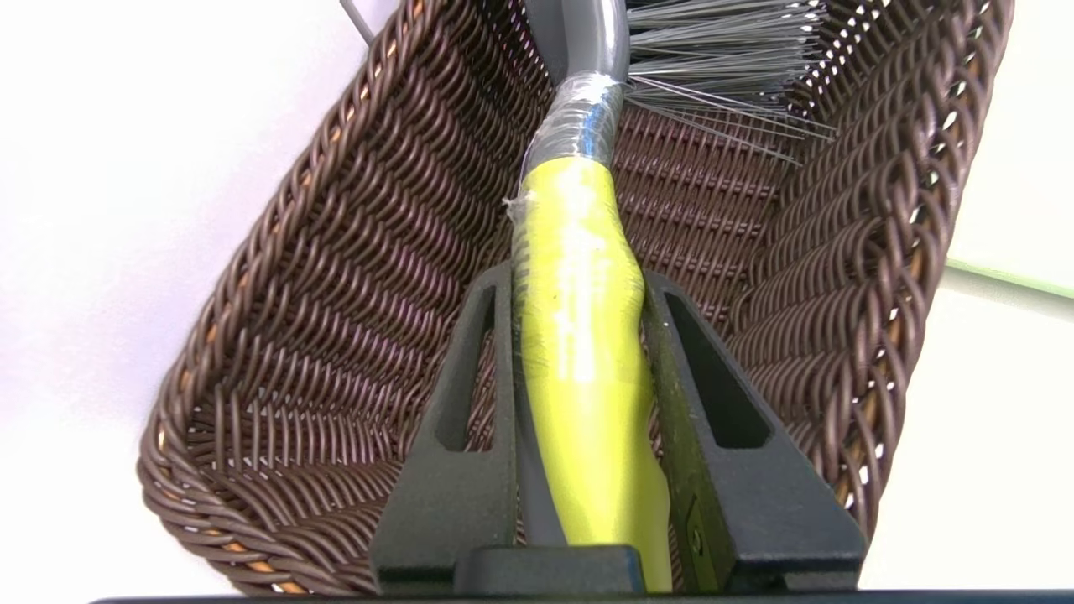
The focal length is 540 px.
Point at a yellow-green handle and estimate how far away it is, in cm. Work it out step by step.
Position in the image: (580, 283)
Opposite edges: (527, 384), (648, 370)
Size in pixels = sqrt((648 - 527)**2 + (384 - 370)**2) = 122 px
Real size ~ 2.5 cm
Distance from the camera = focal length * real size / size in pixels = 540 * 2.5 / 122 = 11.1 cm
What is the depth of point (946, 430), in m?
0.214
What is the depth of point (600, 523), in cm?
9.6
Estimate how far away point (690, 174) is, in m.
0.263
